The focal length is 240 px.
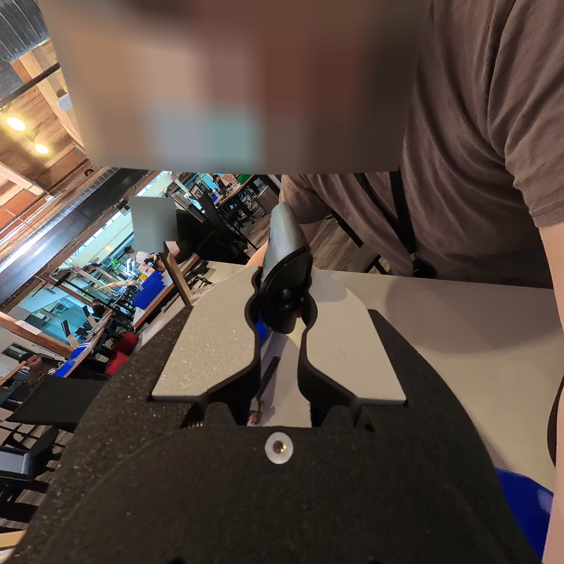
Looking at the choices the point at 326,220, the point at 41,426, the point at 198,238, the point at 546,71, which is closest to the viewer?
the point at 546,71

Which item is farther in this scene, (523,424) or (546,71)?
(523,424)

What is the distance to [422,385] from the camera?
67 mm

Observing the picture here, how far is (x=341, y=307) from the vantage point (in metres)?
0.10

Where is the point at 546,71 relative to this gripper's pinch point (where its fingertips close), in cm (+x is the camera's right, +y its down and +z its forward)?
(16.9, -12.5, 0.6)

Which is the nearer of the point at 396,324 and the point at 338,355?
the point at 338,355

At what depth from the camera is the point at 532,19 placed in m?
0.15

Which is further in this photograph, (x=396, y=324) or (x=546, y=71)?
(x=396, y=324)

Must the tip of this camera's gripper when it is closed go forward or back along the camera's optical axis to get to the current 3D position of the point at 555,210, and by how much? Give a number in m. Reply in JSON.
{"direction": "forward", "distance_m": 0.021}

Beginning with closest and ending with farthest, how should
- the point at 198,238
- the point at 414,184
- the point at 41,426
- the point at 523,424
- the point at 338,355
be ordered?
the point at 338,355, the point at 523,424, the point at 414,184, the point at 198,238, the point at 41,426

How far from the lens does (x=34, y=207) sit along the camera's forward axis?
4.62 metres

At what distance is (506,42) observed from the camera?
0.16 metres

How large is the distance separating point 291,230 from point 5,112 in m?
5.28

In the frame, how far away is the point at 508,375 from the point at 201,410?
32.0 centimetres

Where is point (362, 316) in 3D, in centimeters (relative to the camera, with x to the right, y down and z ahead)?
(3.1, 1.3, 9.1)

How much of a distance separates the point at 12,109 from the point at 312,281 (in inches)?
210.25

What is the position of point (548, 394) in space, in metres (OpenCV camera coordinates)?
(0.245, 0.103, 0.218)

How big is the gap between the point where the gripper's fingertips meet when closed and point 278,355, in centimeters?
40.6

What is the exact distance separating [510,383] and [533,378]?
1.9 cm

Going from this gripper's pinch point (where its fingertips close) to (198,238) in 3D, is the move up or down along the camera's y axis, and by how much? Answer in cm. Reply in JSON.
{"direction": "up", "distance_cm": 39.7}

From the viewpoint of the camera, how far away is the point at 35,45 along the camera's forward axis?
178.9 centimetres

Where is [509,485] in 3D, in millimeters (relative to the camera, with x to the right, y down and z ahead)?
(142, 127, 148)

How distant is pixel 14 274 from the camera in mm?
4901

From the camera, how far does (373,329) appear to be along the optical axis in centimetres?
8.5

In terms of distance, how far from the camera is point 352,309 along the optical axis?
9.4 cm

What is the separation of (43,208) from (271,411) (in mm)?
6549

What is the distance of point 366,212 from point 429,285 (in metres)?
0.15
